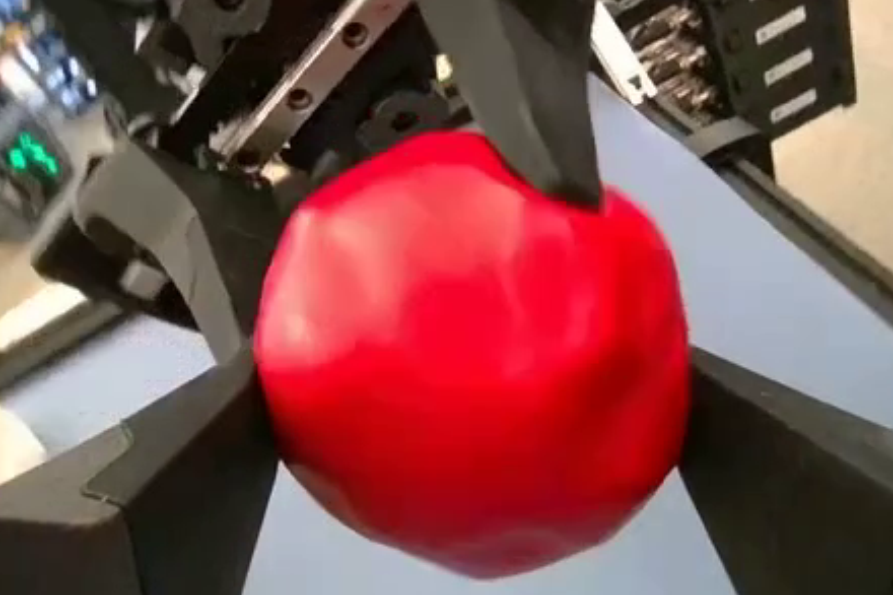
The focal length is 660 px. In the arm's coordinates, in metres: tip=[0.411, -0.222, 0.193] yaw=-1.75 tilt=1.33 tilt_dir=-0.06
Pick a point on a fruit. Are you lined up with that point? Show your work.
Fruit: pixel (303, 401)
Going straight down, the gripper lands at: (470, 377)
Offset right in the image ≈ -0.015 m
Offset up in the image ≈ -0.018 m
Image right, in the arm's axes = (cos(yaw), sin(yaw)) = (cos(-1.75), sin(-1.75)) = (-0.178, -0.984)
Image up, in the arm's axes = (-sin(yaw), cos(yaw)) = (0.984, -0.178)
Move = offset right × image right + offset up × image up = -0.015 × (-0.178, -0.984) + (-0.018) × (0.984, -0.178) = (-0.015, 0.018) m
New position = tip + move = (0.411, -0.222) + (-0.015, 0.018) = (0.396, -0.204) m
Distance to move = √((-0.015)² + 0.018²) = 0.023 m
Lined up (within 0.02 m)? 0.023 ≥ 0.02, so no
